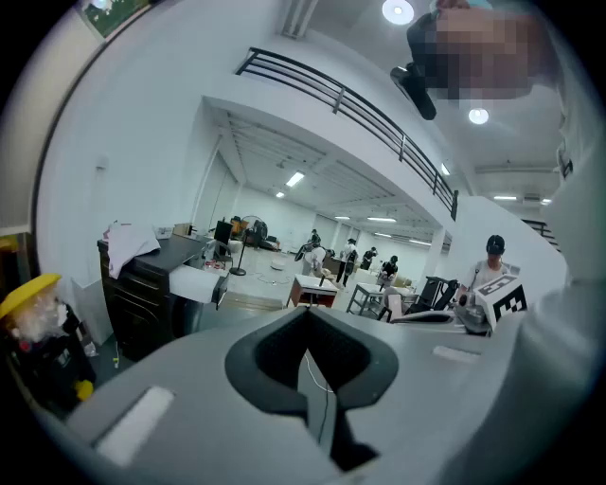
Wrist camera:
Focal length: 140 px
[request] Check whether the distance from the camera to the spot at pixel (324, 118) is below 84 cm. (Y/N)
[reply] N
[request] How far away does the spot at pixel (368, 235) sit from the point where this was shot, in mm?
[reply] Close to 5549 mm.
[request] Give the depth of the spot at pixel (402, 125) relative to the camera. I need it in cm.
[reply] Its depth is about 205.8 cm.
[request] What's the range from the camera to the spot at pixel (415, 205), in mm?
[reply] Somewhere near 2460 mm.
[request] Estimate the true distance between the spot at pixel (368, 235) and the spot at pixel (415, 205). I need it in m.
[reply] Somewhere around 3.157 m.
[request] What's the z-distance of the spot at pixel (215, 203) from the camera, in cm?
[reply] Approximately 368.2 cm.
